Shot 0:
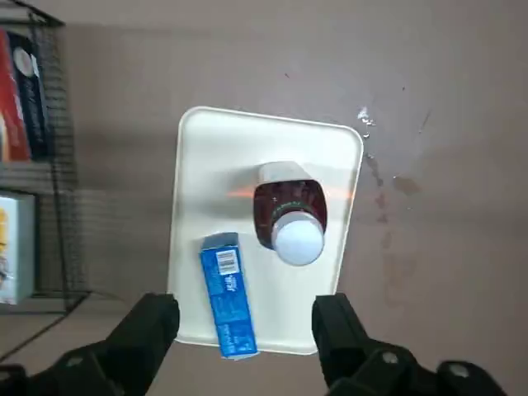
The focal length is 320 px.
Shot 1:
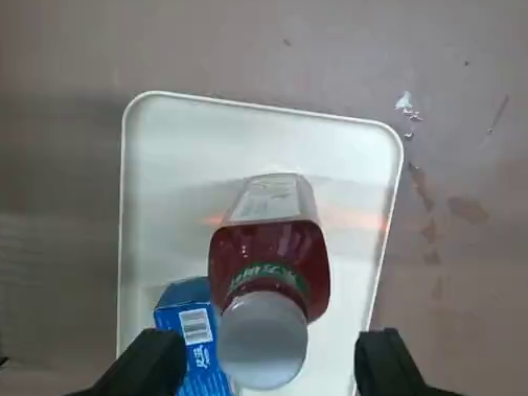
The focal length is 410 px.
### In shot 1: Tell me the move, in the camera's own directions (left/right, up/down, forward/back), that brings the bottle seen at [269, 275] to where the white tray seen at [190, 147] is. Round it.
9 centimetres to the left, 9 centimetres up, 19 centimetres forward

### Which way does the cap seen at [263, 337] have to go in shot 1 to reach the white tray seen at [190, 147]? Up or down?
Up

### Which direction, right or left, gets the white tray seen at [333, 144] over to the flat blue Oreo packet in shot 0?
Left

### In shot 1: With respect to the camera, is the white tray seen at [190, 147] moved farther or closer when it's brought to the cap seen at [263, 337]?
Closer

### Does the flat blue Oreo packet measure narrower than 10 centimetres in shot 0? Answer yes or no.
Yes

